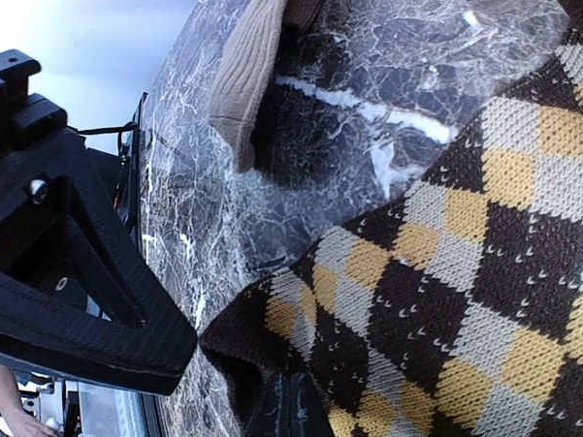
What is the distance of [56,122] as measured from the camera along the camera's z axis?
0.084 metres

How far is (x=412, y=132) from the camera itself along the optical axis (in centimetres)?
9.1

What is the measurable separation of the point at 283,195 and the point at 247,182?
0.103ft

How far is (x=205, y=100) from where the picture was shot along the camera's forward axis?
0.239 meters

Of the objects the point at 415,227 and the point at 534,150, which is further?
the point at 415,227

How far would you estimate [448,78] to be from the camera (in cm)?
8.4

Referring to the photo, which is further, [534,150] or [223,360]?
[223,360]

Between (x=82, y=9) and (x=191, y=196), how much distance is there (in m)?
0.449

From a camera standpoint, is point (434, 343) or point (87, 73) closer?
point (434, 343)

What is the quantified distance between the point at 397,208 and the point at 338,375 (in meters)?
0.048

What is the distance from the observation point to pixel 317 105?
0.424 feet

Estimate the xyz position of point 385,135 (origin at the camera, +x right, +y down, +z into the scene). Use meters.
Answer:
(0.029, -0.026, 0.099)

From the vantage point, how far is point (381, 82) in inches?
4.13

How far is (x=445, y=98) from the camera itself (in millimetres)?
84

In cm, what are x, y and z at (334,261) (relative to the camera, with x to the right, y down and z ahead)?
(1.2, 1.2, 9.0)

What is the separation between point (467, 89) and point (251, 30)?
102mm

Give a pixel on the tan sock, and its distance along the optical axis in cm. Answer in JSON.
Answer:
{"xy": [243, 75], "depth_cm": 12.7}

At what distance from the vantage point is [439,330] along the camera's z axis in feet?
0.209
